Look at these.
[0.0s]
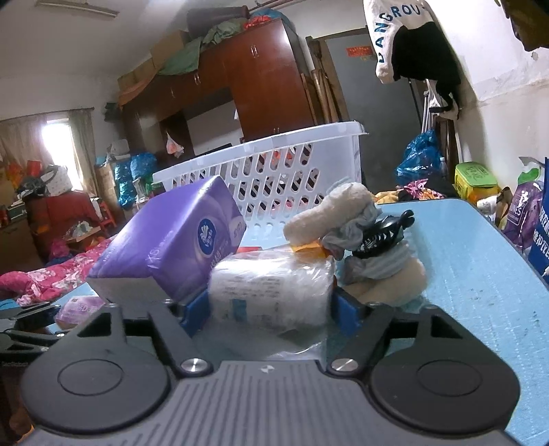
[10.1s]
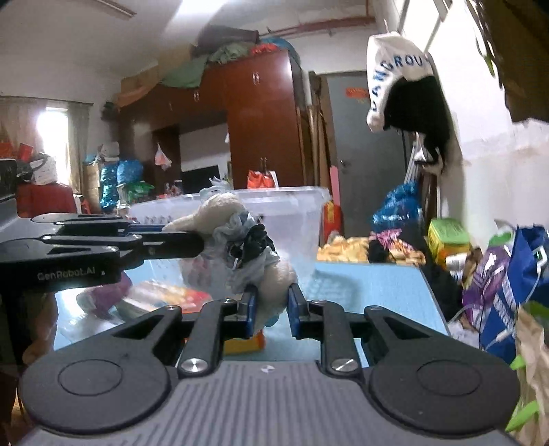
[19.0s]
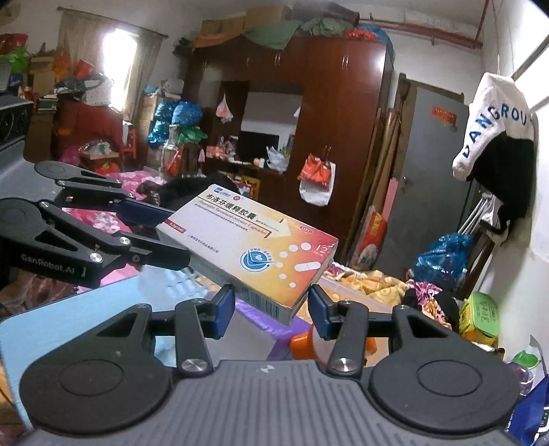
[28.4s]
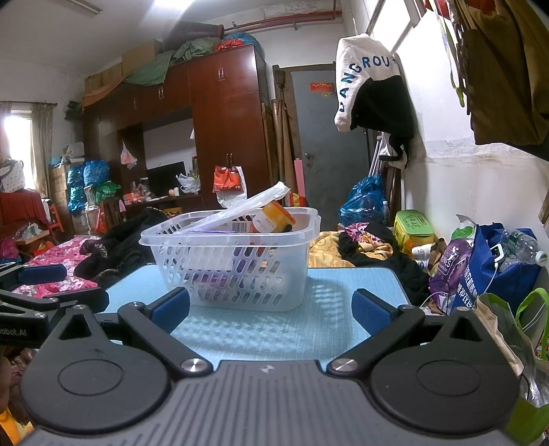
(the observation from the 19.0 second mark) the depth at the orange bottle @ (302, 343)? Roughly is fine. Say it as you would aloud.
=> twenty-two centimetres
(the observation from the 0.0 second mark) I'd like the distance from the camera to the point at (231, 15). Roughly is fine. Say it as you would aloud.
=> two hundred twenty-two centimetres
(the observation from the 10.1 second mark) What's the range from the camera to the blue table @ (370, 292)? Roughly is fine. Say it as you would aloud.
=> thirty-one centimetres
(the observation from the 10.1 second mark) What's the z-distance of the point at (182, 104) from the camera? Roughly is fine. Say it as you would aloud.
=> two hundred seventy-five centimetres
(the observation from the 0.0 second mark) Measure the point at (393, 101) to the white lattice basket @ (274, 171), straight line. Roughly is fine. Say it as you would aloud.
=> two hundred sixty-six centimetres
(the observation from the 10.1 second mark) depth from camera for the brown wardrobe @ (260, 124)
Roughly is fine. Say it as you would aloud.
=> two hundred fifty centimetres
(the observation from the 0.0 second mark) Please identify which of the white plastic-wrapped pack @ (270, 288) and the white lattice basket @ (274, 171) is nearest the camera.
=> the white plastic-wrapped pack
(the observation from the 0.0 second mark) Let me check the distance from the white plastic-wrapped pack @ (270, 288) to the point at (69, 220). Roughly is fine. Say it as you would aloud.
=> three hundred nineteen centimetres
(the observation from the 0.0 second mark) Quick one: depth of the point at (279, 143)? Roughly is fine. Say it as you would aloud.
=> twenty-three centimetres
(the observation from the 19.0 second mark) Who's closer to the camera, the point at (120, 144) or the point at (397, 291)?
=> the point at (397, 291)
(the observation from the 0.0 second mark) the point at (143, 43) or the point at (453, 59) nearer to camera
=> the point at (453, 59)
